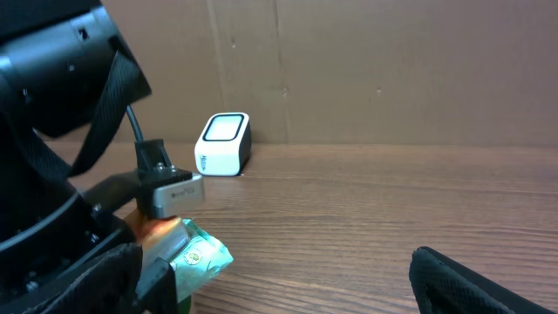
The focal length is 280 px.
From the surface at column 549, row 185 to the surface at column 124, row 226 it is 548 mm.
From the surface at column 337, row 229 to the surface at column 299, row 61 it is 350 mm.
The surface at column 451, row 132 and the surface at column 260, row 193 are 390 mm apart.
The camera is separated from the surface at column 549, row 185 by 411 mm.
